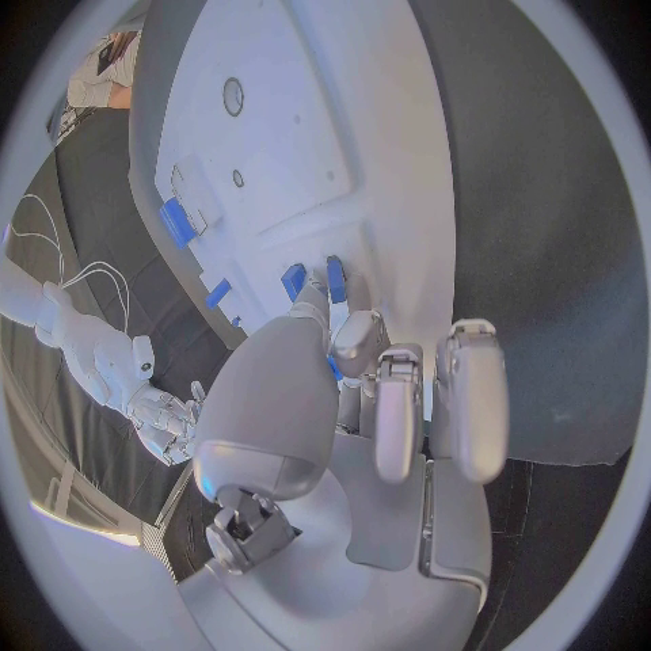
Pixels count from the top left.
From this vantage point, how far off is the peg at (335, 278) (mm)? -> Around 116 mm
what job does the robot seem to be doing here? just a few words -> handling a small blue piece
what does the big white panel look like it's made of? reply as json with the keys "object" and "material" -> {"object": "big white panel", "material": "plastic"}
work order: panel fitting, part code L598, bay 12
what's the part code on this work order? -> the part code is L598.
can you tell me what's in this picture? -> a grey robot hand reaches towards small blue pieces on a large white panel, with a white robot arm off to the left and part of a person at the top left.
